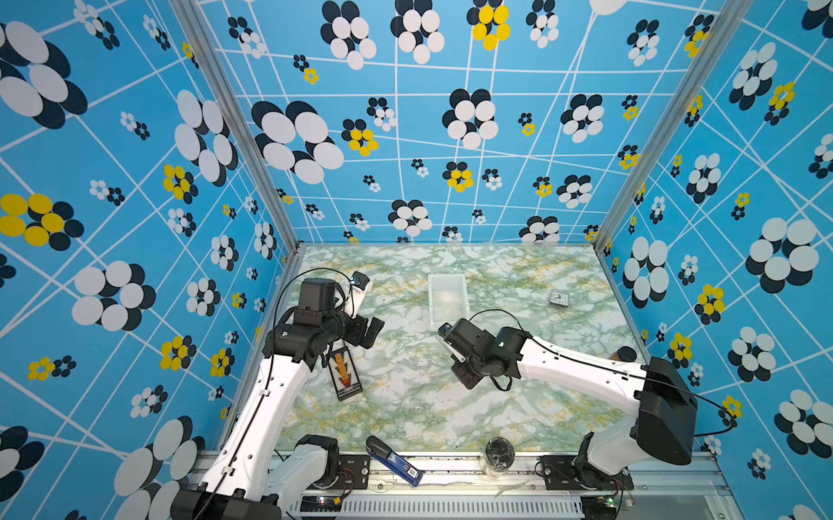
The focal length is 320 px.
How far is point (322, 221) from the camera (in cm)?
118.5
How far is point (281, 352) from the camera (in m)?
0.491
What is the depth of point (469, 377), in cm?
71.6
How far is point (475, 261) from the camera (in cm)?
117.7
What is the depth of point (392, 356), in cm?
94.1
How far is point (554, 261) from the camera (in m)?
1.172
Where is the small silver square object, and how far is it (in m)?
(559, 297), 1.042 m
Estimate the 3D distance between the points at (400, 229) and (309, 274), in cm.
37.2
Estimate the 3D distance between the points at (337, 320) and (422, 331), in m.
0.410
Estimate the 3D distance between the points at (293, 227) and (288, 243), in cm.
6.9
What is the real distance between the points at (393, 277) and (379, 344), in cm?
25.7
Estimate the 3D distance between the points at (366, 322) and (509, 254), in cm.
71.1
